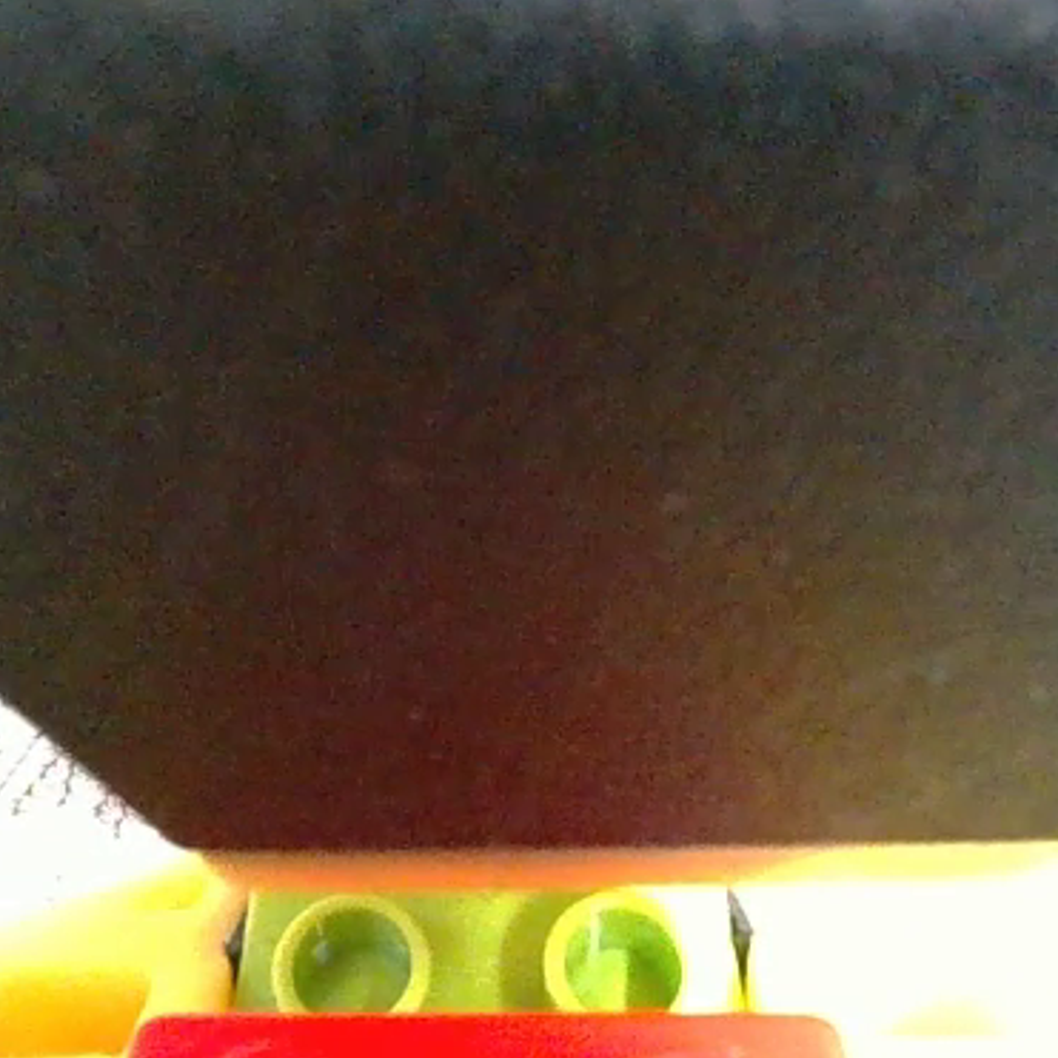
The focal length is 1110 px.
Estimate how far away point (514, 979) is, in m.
0.067
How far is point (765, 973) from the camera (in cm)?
6.9
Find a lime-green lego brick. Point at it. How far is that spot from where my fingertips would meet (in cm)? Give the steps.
Where the fingertips would meet: at (484, 895), depth ~ 9.4 cm
Lime-green lego brick: at (640, 945), depth ~ 6.9 cm
Ahead = object depth - fingertip depth = 6.9 - 9.4 = -2.5 cm
Right of the fingertips ~ 0.9 cm
Down from the fingertips ~ -0.6 cm
Straight-line distance = sqrt(ahead**2 + right**2 + down**2) = sqrt((-2.5)**2 + 0.9**2 + (-0.6)**2) = 2.7 cm
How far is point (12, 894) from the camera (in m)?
0.186
